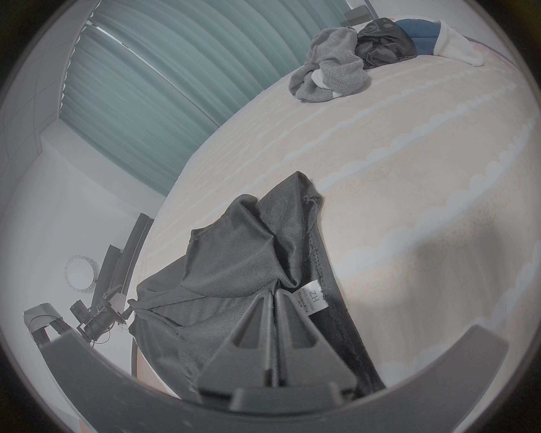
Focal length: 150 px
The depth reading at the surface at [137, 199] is 1761 millimetres.
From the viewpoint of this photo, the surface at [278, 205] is 135 millimetres away.
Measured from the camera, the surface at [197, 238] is 207 millimetres away.
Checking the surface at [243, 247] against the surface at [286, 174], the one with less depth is the surface at [243, 247].
